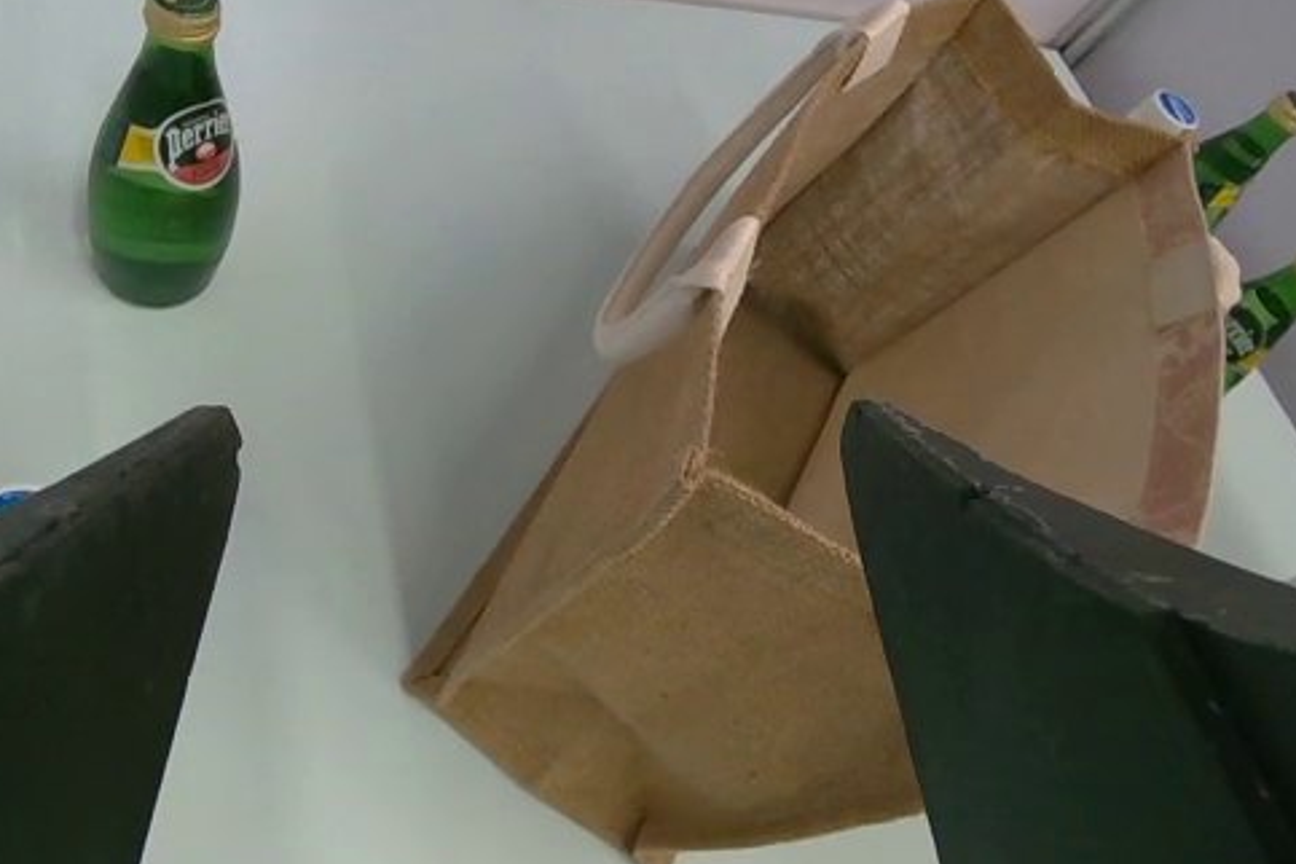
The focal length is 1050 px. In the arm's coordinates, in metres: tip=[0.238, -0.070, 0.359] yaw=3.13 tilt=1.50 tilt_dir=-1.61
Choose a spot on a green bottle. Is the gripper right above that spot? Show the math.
Green bottle: at (167, 170)
Where the gripper would land: (260, 815)
Gap right in the image ≈ -0.084 m
Gap up in the image ≈ 0.224 m
Image right, in the arm's axes = (cos(yaw), sin(yaw)) = (cos(3.13), sin(3.13)) = (-1.000, 0.012)
Image up, in the arm's axes = (-sin(yaw), cos(yaw)) = (-0.012, -1.000)
Move = gap right × image right + gap up × image up = -0.084 × (-1.000, 0.012) + 0.224 × (-0.012, -1.000) = (0.081, -0.225) m
New position = tip + move = (0.238, -0.070) + (0.081, -0.225) = (0.319, -0.295) m
Distance to move = √(0.081² + (-0.225)²) = 0.239 m
Lined up (within 0.02 m)? 0.239 ≥ 0.02, so no
